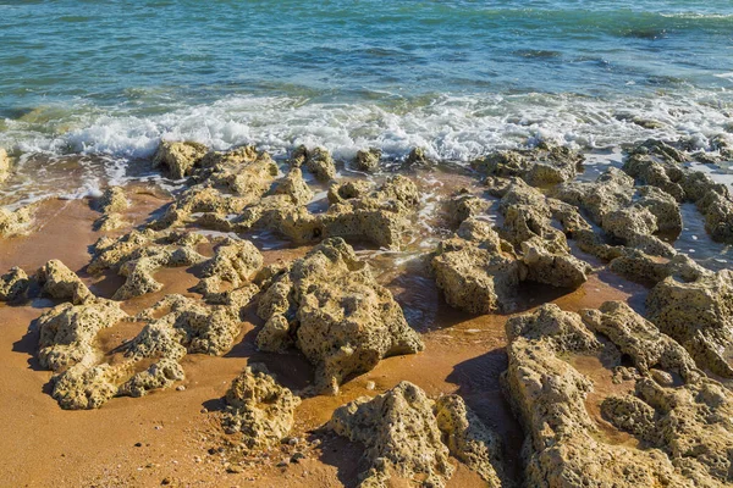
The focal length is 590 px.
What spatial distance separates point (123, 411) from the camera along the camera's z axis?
4.12 meters

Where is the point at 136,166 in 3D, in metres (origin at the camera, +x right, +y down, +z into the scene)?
(-3.74, -1.26, 9.52)

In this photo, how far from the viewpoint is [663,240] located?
23.7 feet

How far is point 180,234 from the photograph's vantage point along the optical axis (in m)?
6.86

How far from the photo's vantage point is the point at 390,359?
4.88m

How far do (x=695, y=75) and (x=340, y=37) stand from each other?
971cm

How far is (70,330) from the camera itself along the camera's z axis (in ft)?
15.8

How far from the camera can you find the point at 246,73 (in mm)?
14094

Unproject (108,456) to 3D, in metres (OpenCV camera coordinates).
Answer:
(-1.61, 1.33, 3.66)

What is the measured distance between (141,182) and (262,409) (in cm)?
585

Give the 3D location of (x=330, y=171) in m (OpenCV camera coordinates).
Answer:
(-0.55, -1.11, 8.94)

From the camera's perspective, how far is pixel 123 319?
17.0ft

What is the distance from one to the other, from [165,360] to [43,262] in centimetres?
287

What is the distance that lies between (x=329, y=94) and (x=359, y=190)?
542 centimetres

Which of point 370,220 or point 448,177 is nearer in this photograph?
point 370,220

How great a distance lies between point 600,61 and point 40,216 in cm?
1387

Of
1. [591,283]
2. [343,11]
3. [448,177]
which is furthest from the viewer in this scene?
[343,11]

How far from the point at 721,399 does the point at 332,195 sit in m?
5.13

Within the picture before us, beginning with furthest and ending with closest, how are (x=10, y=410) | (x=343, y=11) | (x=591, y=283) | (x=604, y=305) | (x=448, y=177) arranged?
(x=343, y=11)
(x=448, y=177)
(x=591, y=283)
(x=604, y=305)
(x=10, y=410)

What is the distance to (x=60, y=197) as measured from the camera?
8242 mm

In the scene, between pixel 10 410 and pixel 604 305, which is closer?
pixel 10 410

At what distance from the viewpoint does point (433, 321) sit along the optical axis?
219 inches
